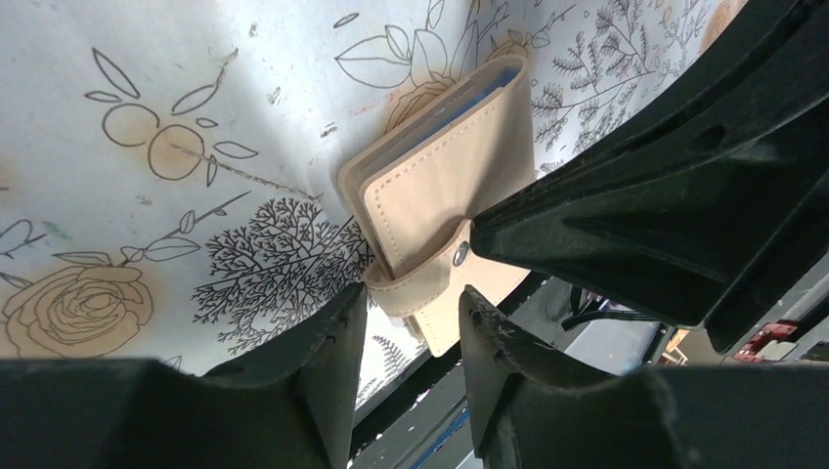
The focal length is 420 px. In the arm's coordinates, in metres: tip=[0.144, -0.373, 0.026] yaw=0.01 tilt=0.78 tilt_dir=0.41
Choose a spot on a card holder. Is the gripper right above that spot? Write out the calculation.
Card holder: pixel (447, 165)
Going straight down, the gripper lands at: (410, 291)
Offset right in the image ≈ 0.016 m
Offset up in the image ≈ 0.043 m
Image right, in the arm's axes = (cos(yaw), sin(yaw)) = (cos(0.01), sin(0.01)) = (1.000, 0.010)
Image up, in the arm's axes = (-sin(yaw), cos(yaw)) = (-0.010, 1.000)
Move = offset right × image right + offset up × image up = 0.016 × (1.000, 0.010) + 0.043 × (-0.010, 1.000) = (0.016, 0.043) m
Goal = tip + move = (0.144, -0.373) + (0.016, 0.043) = (0.160, -0.330) m
Distance to move = √(0.016² + 0.043²) = 0.046 m
Lined up (within 0.02 m)? 0.046 ≥ 0.02, so no
